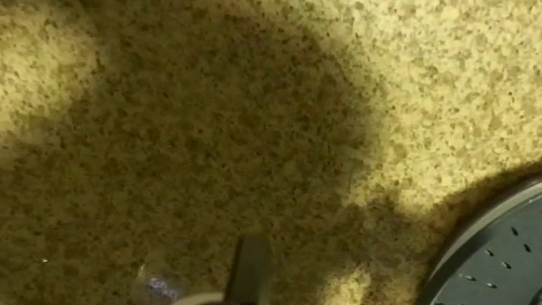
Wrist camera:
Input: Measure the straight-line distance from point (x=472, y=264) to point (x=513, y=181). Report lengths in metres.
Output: approx. 0.06 metres
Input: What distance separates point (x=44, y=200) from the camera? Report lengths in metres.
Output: approx. 0.38 metres
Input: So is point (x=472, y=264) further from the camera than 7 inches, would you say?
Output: yep
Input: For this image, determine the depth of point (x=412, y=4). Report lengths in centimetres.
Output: approx. 34 centimetres
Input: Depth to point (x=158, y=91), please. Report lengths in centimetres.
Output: approx. 35 centimetres
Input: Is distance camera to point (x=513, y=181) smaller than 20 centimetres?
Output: nope
